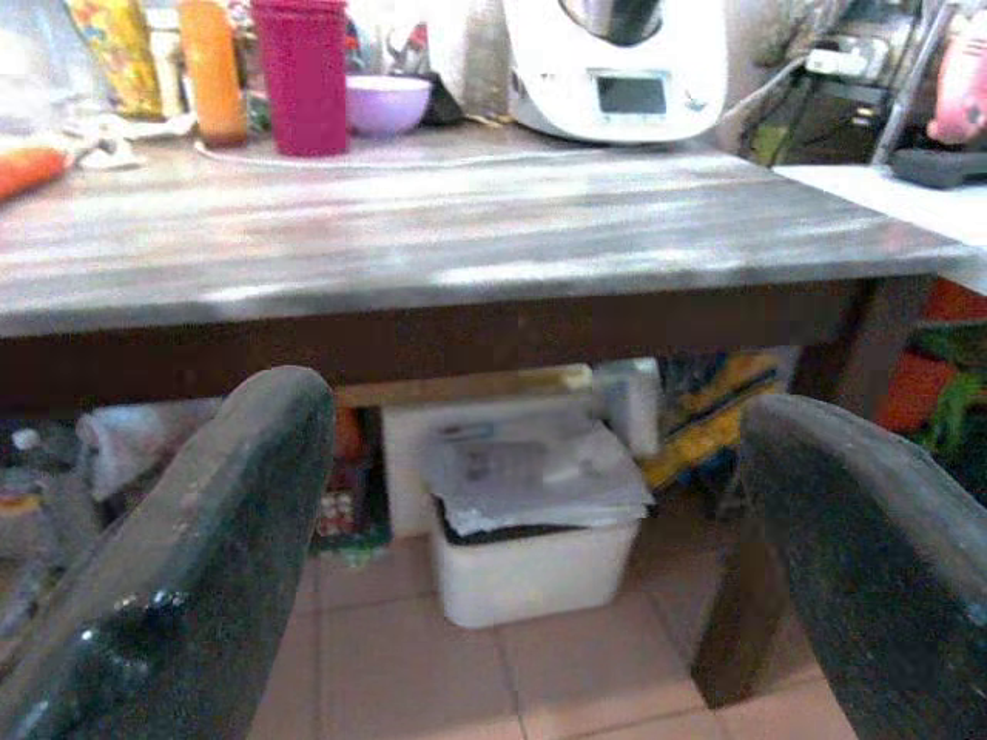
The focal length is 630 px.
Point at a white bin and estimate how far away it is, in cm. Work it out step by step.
Position in the image: (560, 571)
Edge pixels: (436, 568), (620, 578)
Span in the image = √((620 - 436)² + (578 - 568)²) = 184 px
True span ≈ 29.5 cm
Distance from the camera = focal length × true span / span in the image = 630 × 29.5 / 184 = 101.0 cm
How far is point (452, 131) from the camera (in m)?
0.856
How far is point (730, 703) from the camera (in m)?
0.904
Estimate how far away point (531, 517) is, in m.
0.873
